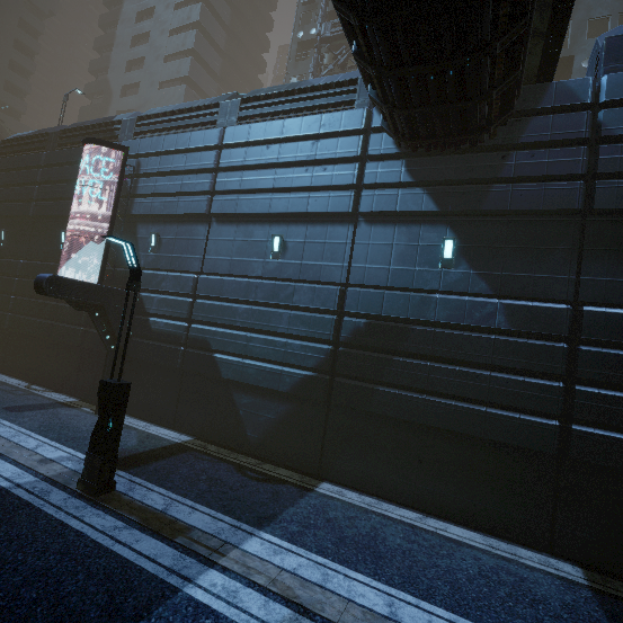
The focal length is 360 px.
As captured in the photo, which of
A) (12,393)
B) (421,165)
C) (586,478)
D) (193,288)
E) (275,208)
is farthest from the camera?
(12,393)

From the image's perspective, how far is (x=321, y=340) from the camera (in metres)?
11.4

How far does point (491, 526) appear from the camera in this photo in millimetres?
8998

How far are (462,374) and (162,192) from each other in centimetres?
1347

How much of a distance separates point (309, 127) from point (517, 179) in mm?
6936

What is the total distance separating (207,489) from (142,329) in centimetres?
788

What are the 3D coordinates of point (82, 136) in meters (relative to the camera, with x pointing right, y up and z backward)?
(-11.83, 9.03, -18.66)

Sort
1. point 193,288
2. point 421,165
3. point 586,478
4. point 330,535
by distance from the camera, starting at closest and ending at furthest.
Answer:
point 330,535
point 586,478
point 421,165
point 193,288

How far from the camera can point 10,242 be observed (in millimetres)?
19880

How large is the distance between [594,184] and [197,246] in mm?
12672

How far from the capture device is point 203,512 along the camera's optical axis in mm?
7963

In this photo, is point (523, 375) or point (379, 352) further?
point (379, 352)

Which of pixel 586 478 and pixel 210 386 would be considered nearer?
pixel 586 478

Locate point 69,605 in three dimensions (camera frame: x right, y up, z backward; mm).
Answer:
(-3339, -4053, -4944)

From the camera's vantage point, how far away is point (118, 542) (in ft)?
21.2

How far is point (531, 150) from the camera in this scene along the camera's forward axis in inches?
381

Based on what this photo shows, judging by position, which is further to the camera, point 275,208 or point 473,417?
point 275,208

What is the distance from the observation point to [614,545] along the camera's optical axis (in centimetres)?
801

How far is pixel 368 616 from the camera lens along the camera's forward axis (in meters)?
5.57

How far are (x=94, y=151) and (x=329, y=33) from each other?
20.0m

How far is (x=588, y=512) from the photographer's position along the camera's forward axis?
8271 mm

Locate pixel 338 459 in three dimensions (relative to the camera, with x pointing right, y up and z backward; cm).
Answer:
(81, -443, -1080)

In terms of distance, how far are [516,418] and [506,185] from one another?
6.11 meters
